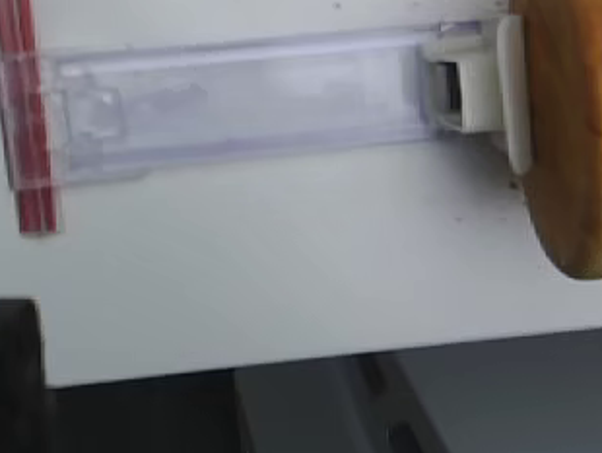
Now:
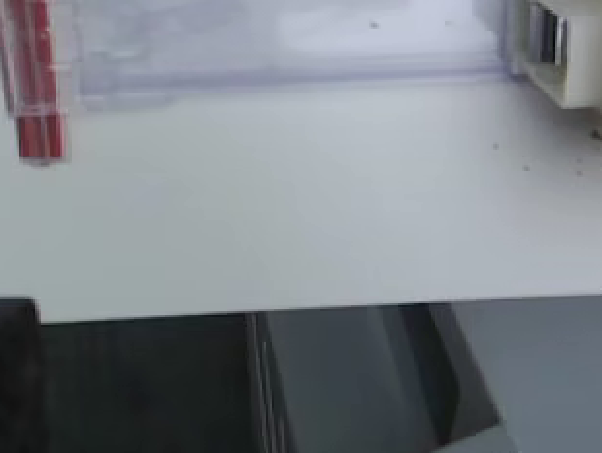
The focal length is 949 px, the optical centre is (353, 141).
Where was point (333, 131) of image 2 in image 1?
[286, 193]
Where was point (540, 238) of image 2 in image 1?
[477, 281]
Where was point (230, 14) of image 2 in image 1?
[193, 97]
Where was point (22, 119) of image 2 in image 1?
[21, 193]
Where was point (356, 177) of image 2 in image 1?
[310, 234]
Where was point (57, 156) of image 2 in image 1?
[52, 228]
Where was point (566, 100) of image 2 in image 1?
[464, 126]
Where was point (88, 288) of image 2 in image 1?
[80, 352]
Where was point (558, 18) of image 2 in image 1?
[451, 64]
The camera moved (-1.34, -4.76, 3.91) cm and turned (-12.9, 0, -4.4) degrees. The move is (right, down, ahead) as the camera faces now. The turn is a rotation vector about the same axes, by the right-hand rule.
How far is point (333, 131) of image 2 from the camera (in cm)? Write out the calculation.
Same point in image 1: (286, 193)
Lens distortion: small
Corrected for the turn = (286, 193) rotated by (12.9, 0, 4.4) degrees = (290, -28)
Shift in y = -28 − 131 = -159 px
Pixels from centre = -28 − 141 = -169 px
Depth = (focal length × move down − pixels from centre × move ahead) ÷ shift = (949 × (-4.76) − (-169) × 3.91) ÷ (-159) = (-4517.24 − (-660.79)) ÷ (-159) = -3856.45 ÷ (-159) = 24.3 cm
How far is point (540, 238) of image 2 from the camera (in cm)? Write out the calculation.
Same point in image 1: (477, 281)
Lens distortion: small
Corrected for the turn = (477, 281) rotated by (12.9, 0, 4.4) degrees = (473, 75)
Shift in y = 75 − 238 = -163 px
Pixels from centre = 75 − 141 = -66 px
Depth = (focal length × move down − pixels from centre × move ahead) ÷ shift = (949 × (-4.76) − (-66) × 3.91) ÷ (-163) = (-4517.24 − (-258.06)) ÷ (-163) = -4259.18 ÷ (-163) = 26.1 cm
